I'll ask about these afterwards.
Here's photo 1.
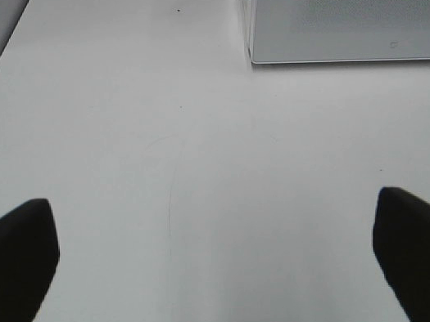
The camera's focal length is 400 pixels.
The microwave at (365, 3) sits 45.1 cm from the camera.
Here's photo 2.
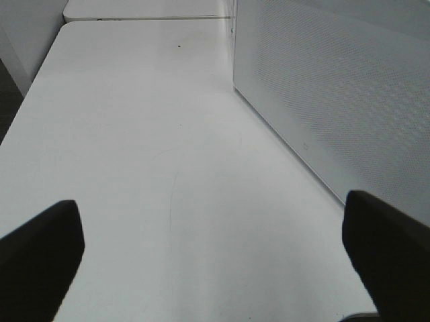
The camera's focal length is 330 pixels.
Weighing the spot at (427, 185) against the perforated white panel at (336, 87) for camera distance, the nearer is the spot at (427, 185).
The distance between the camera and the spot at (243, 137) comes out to 47.9 cm.
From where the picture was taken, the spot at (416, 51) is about 25.0 cm away.
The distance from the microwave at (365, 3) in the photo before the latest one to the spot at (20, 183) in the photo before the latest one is 42.7 cm.
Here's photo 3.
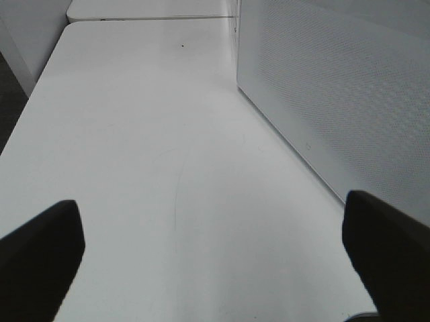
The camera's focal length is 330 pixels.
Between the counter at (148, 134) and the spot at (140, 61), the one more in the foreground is the counter at (148, 134).
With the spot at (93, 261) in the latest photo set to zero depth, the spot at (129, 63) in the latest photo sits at 23.3 cm.
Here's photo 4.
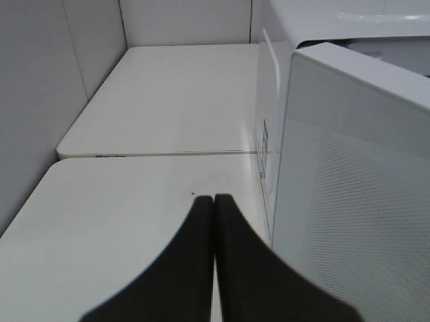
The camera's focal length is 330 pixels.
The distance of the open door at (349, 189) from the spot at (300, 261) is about 11.2 cm.
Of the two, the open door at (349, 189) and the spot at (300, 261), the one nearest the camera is the open door at (349, 189).
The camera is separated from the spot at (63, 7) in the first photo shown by 62.9 cm.
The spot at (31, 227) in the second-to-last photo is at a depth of 9.7 cm.
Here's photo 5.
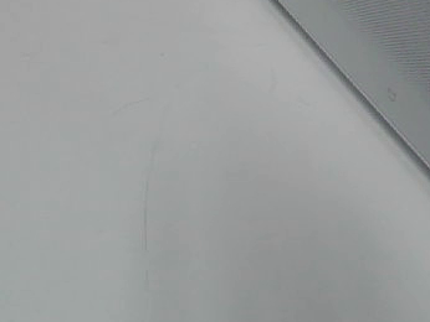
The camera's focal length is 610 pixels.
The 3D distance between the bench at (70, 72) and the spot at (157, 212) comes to 14.8 cm.
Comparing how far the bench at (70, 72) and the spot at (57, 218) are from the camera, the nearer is the spot at (57, 218).
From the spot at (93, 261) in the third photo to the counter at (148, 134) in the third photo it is 19.1 cm.
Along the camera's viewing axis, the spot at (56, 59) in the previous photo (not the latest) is 58.9 cm out.
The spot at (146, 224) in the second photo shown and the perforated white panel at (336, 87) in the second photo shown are 25.9 cm apart.
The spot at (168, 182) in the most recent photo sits 42.4 cm from the camera.
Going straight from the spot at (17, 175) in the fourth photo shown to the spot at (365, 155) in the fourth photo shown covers 46.2 cm.
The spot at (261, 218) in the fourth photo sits 43.9 cm from the camera.
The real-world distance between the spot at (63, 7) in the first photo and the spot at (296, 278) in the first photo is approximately 53.4 cm.
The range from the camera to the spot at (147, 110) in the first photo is 49.2 cm.
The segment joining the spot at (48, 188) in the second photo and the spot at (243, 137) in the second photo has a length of 26.7 cm.
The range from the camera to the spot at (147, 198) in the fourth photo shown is 48.1 cm.
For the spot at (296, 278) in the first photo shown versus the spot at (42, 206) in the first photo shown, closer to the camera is the spot at (42, 206) in the first photo shown.
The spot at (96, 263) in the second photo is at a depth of 35.9 cm.
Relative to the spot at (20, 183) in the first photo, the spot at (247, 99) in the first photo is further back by 6.5 cm.
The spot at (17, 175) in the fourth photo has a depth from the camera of 47.6 cm.
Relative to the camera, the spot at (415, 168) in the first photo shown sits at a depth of 43.3 cm.
